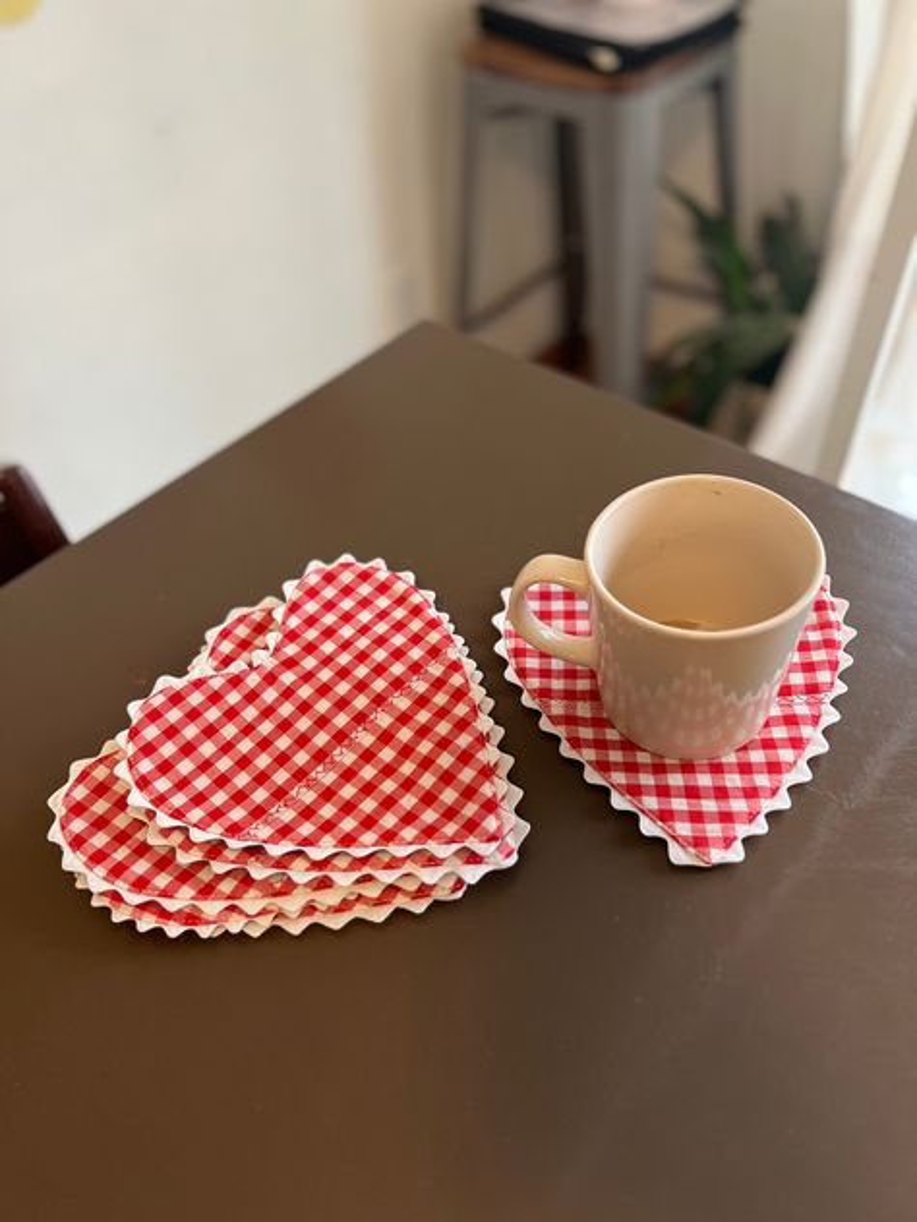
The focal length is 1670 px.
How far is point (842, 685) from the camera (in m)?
0.627
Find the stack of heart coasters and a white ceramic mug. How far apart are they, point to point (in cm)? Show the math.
Stack of heart coasters: at (300, 770), depth: about 60.7 cm
White ceramic mug: at (683, 608), depth: about 64.1 cm
Difference in the image plane: about 15.6 cm
Depth difference = 64.1 - 60.7 = 3.4 cm
Distance = sqrt(difference in the image plane^2 + depth difference^2) = sqrt(15.6^2 + 3.4^2) = 16.0 cm
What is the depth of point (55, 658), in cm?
67.3
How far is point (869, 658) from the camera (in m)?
0.637
